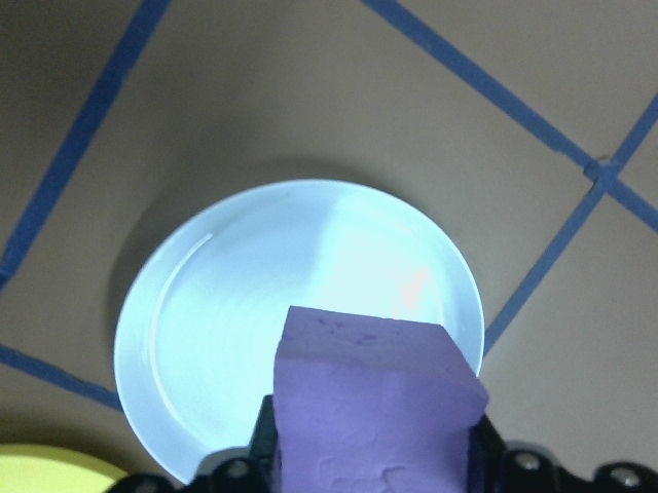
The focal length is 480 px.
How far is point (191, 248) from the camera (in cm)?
22.9
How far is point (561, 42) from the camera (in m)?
0.244
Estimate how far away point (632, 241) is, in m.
0.283
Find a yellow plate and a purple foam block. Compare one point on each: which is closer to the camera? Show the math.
Yellow plate: pixel (31, 467), depth ≈ 23.9 cm
Purple foam block: pixel (380, 397), depth ≈ 12.8 cm
Comparison: 12.8 < 23.9
Closer: purple foam block
